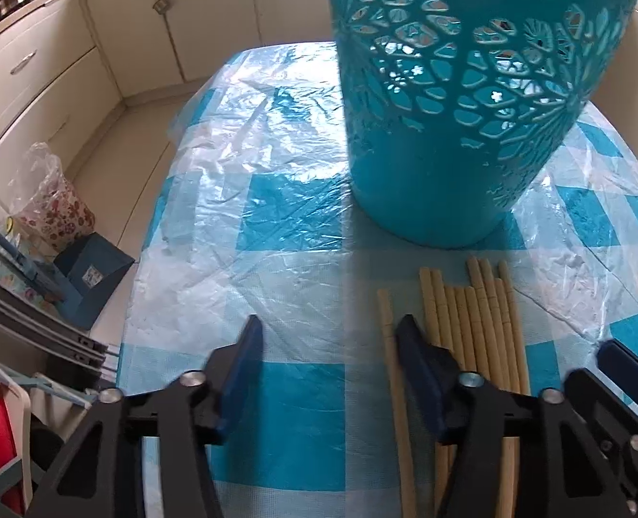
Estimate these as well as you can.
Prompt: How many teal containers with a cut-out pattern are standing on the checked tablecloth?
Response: There is one teal container on the tablecloth.

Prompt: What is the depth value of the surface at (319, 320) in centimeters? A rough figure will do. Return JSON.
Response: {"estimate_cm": 12}

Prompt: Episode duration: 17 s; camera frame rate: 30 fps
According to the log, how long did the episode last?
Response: The episode lasted 17 s.

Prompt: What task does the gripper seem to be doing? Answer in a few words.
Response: Picking up thin wooden sticks

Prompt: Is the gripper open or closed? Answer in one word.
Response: Open

